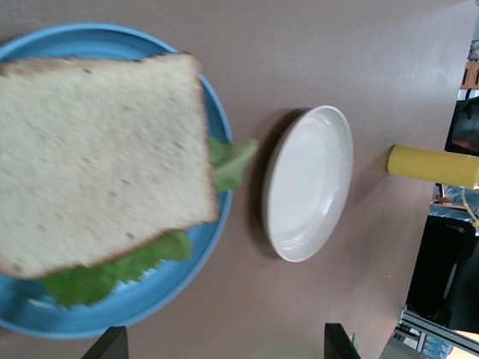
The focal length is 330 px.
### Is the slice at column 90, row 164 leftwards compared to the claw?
yes

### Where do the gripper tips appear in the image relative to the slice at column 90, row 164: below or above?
below

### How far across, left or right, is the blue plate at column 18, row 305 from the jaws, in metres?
left 0.126 metres

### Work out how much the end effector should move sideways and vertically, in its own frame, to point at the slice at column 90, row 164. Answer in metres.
left 0.068 metres; up 0.083 metres

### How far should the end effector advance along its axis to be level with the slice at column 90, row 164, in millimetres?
7 millimetres

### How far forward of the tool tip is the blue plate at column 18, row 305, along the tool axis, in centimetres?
3.0 centimetres

